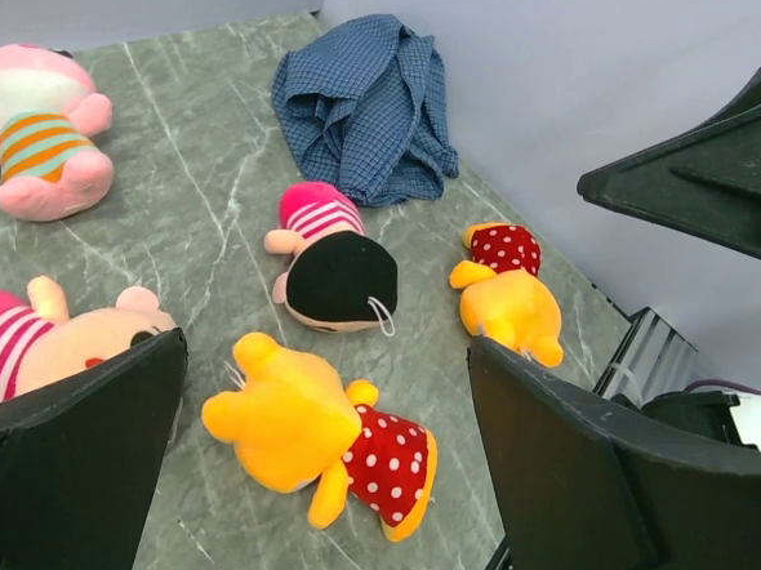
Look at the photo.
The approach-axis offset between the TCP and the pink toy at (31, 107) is 32 centimeters.
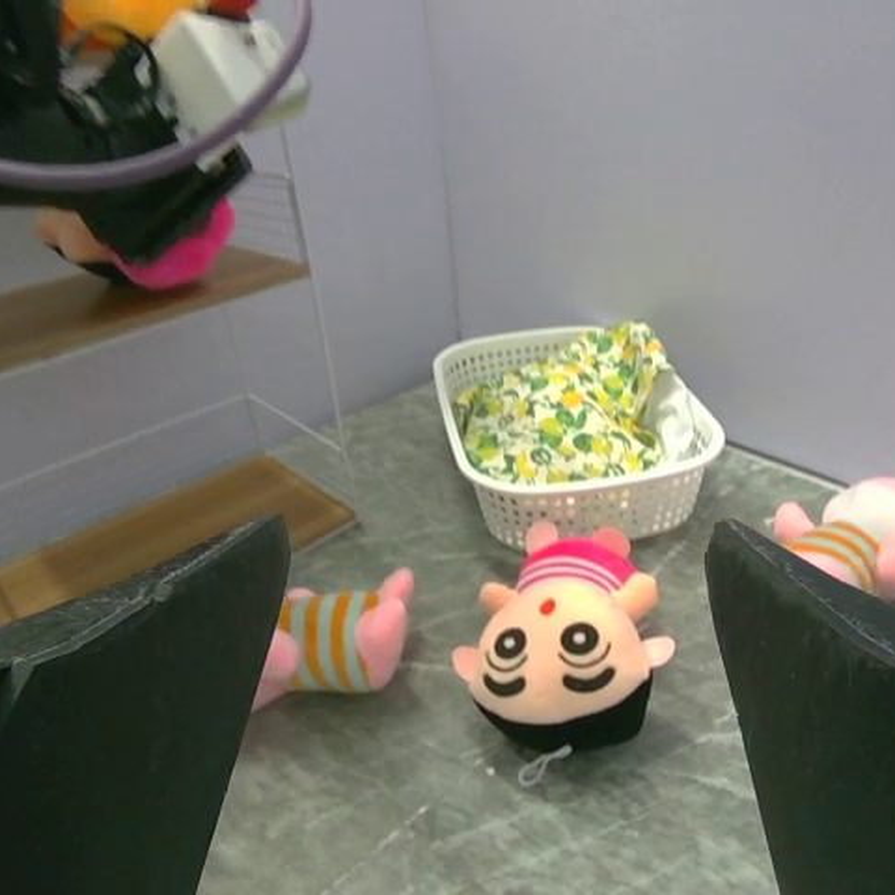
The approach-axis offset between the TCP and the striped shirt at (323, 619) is 14 centimeters.
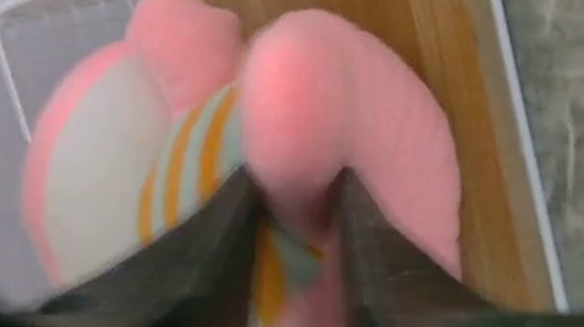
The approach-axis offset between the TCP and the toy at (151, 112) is 4 centimeters.
